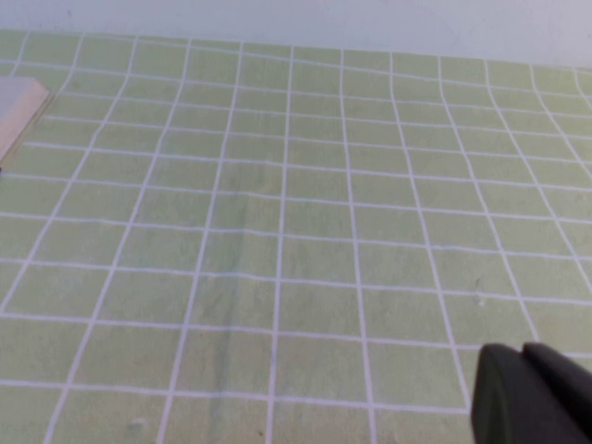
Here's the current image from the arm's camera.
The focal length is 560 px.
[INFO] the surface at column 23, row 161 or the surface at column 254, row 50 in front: the surface at column 23, row 161
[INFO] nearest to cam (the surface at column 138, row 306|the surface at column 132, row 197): the surface at column 138, row 306
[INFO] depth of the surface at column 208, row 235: 0.352 metres
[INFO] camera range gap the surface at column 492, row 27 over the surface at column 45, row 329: 0.253 metres
